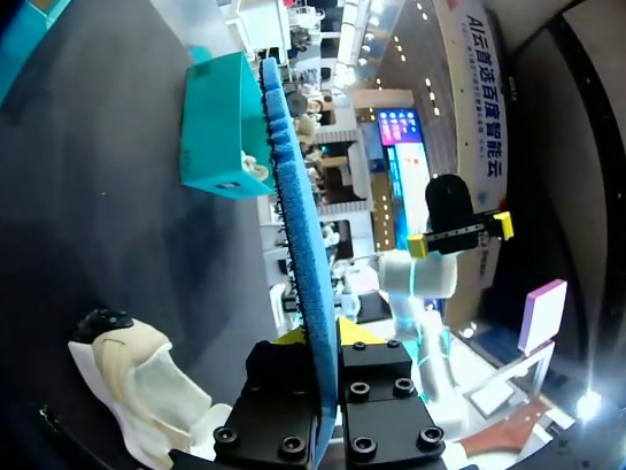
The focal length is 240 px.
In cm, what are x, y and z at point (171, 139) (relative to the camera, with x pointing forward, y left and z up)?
(39.4, 28.2, 18.2)

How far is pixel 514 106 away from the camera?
376.6cm

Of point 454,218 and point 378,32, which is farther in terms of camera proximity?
point 378,32

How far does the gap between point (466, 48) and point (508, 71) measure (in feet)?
4.159

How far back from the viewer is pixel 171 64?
0.348 metres

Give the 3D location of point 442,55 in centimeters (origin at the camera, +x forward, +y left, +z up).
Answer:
(460.1, -347.5, 491.9)

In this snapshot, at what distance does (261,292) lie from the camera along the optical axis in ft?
3.159

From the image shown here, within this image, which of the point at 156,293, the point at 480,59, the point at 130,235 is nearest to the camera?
the point at 130,235

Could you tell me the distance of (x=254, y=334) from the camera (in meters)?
0.774

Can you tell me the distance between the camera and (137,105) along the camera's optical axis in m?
0.272

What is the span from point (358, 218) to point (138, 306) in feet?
21.415

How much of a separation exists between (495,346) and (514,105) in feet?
18.348

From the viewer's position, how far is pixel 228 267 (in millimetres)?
654

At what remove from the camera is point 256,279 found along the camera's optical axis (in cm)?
92.8

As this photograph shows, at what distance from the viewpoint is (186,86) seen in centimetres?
42.2

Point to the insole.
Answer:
(298, 208)

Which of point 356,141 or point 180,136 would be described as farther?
point 356,141

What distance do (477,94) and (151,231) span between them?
6.912 metres
